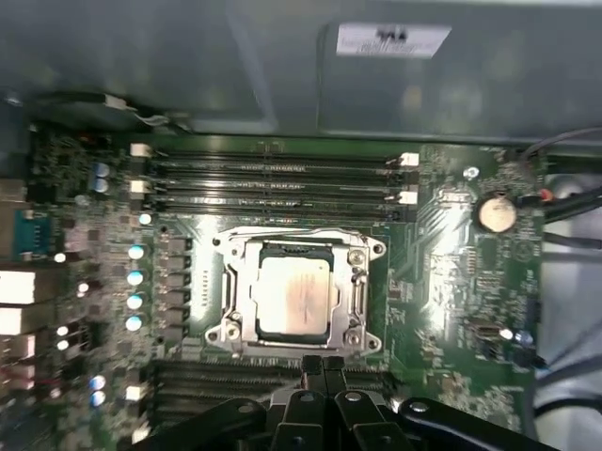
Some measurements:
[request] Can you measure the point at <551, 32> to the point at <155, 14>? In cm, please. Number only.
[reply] 10.6
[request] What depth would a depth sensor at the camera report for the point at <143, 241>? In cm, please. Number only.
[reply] 22.2
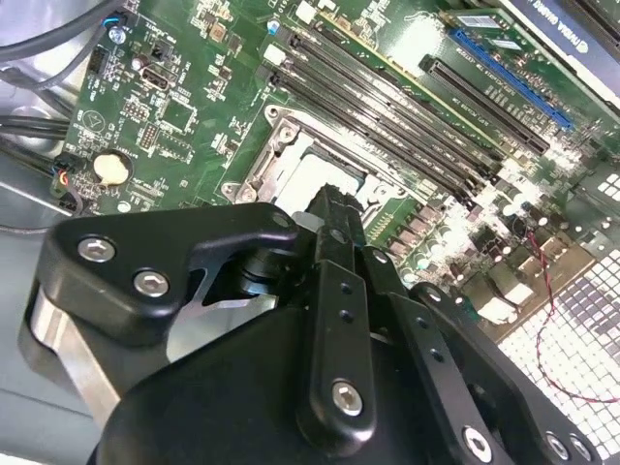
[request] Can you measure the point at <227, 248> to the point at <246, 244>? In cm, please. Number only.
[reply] 0.6
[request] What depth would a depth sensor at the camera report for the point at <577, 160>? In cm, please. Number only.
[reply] 23.9
